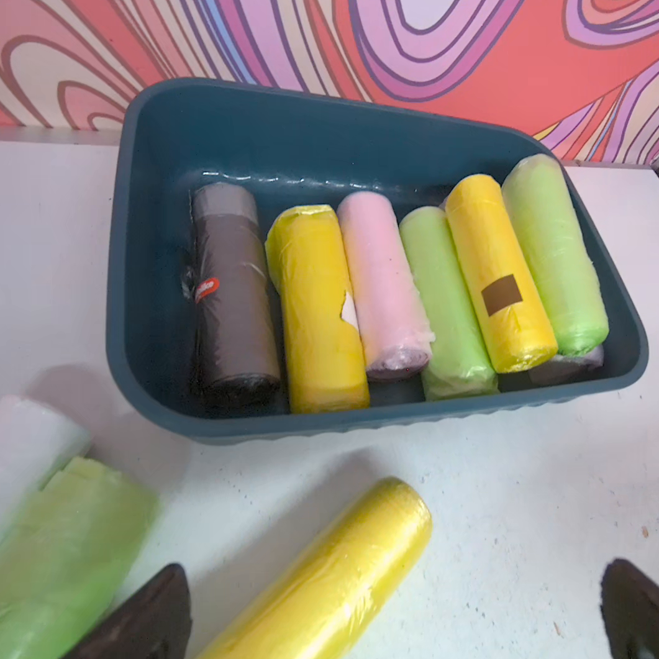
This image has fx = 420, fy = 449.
For an observer opposite the camera and looking at it, does the grey roll located at (235, 296) appear to the right of the pink roll located at (382, 276)?
[A] no
[B] yes
B
Would a hand coming straight in from the left edge of the frame pass the labelled yellow roll located at (498, 276)'s horizontal position before reaching the grey roll located at (235, 296)'s?
[A] yes
[B] no
B
